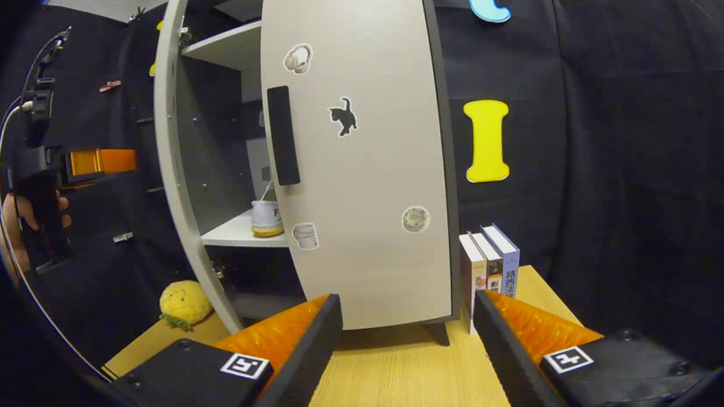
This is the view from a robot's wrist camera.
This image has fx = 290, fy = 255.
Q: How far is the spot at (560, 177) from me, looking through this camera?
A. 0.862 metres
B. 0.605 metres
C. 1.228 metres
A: A
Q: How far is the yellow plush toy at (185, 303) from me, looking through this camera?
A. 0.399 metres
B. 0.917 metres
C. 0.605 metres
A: C
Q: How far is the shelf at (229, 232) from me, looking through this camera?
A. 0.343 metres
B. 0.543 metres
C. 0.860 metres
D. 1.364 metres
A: B
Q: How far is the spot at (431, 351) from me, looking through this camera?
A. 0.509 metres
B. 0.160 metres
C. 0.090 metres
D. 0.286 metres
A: A
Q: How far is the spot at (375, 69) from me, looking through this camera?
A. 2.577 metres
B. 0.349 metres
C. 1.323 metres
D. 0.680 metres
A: B
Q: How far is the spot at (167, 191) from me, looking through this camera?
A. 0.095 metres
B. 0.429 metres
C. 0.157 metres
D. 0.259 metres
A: B
